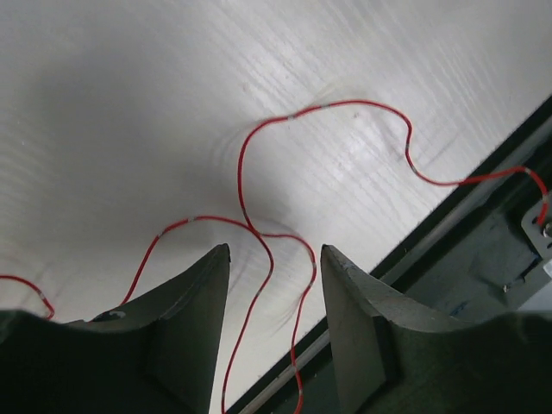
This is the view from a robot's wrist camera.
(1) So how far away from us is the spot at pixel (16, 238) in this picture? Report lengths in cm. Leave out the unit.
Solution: 12.5
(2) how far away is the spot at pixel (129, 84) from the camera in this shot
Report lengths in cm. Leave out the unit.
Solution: 11.0
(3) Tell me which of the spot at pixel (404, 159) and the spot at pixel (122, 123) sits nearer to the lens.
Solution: spot at pixel (122, 123)
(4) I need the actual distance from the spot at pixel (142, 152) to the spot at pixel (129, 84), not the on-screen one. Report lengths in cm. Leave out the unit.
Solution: 2.4
